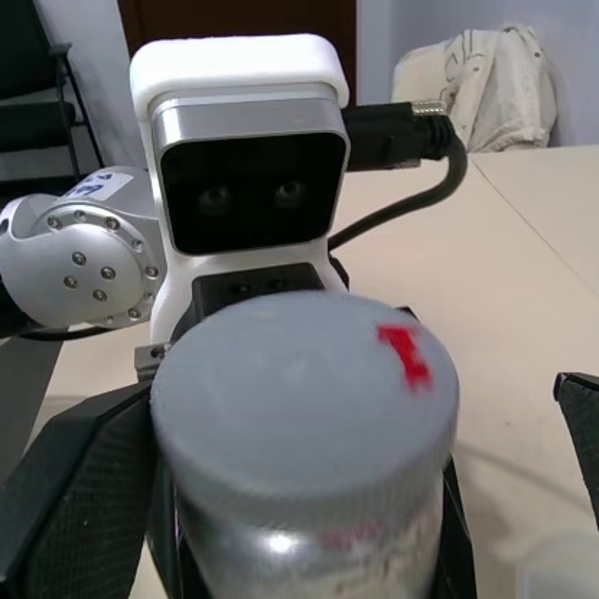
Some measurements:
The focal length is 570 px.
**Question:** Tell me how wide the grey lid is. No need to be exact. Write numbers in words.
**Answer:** Four centimetres.

